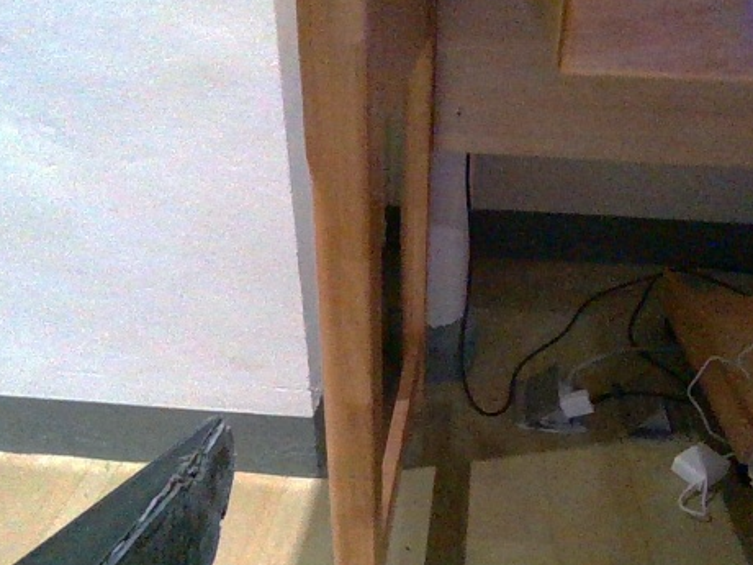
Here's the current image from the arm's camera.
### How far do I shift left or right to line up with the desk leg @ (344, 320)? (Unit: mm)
left by 66 mm

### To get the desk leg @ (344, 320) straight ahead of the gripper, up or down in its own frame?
down

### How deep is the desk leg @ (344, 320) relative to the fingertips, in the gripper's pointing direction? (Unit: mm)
287 mm

